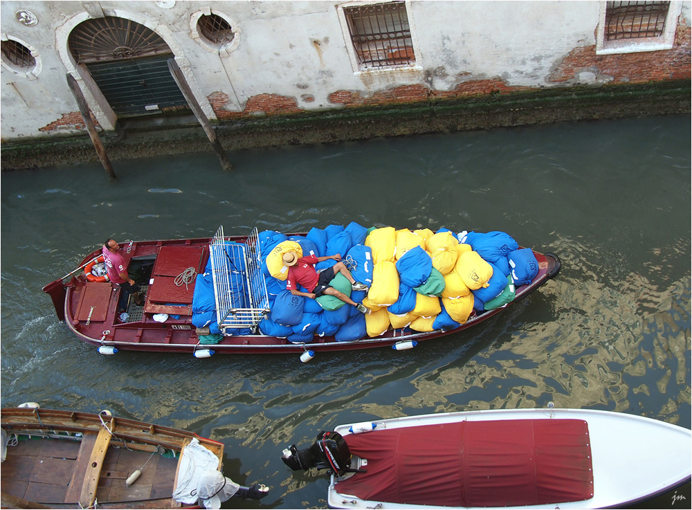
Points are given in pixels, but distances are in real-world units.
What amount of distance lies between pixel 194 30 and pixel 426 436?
285 inches

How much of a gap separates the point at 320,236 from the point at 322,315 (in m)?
1.16

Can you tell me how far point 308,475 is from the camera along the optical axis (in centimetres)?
736

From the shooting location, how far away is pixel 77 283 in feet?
28.7

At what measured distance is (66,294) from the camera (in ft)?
28.3

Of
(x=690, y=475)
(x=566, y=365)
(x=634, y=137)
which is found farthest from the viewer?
(x=634, y=137)

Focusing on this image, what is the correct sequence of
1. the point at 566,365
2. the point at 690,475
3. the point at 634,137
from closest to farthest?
1. the point at 690,475
2. the point at 566,365
3. the point at 634,137

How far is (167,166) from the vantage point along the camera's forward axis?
35.8 feet

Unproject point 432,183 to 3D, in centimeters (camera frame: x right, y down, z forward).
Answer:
(144, -119, 968)

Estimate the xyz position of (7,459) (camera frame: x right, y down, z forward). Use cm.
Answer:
(-425, 257, 724)

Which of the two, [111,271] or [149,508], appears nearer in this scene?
[149,508]

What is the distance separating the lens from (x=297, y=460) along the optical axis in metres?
6.99

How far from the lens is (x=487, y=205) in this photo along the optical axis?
9.24 meters

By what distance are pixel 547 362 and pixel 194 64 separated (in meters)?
7.46

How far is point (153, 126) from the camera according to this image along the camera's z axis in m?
11.1

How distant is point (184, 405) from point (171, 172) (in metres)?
4.63

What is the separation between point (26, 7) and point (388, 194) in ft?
21.5

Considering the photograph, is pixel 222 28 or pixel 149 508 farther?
pixel 222 28

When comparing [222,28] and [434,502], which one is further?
[222,28]

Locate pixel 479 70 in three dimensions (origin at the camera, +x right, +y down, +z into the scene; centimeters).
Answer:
(222, -307, 963)

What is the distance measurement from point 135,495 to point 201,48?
6.93 m

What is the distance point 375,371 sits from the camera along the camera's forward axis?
805 cm

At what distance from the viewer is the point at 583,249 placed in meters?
8.54
